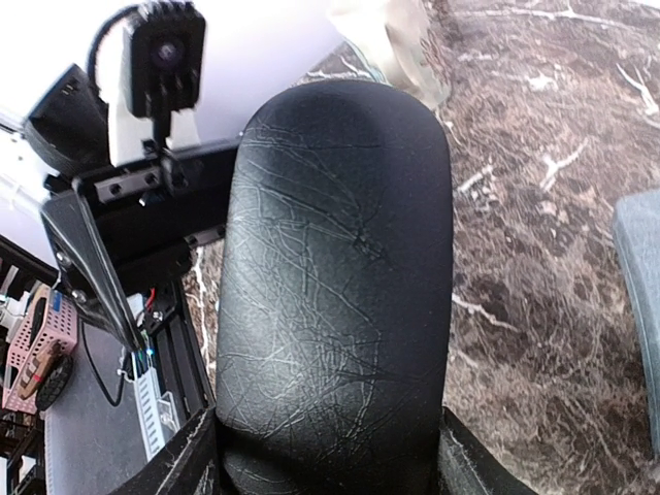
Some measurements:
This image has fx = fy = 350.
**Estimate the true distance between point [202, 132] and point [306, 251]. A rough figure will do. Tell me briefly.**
About 601 millimeters.

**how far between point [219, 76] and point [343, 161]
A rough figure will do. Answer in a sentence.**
The distance is about 576 millimeters.

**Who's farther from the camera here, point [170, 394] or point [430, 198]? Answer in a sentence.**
I'd go with point [170, 394].

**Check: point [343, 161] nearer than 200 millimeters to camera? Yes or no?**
yes

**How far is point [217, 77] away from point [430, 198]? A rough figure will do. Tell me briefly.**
590 millimeters or so.

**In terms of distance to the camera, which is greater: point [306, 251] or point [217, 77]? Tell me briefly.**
Point [217, 77], I'd say.

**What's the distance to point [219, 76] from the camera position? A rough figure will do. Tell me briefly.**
558 millimeters, roughly.

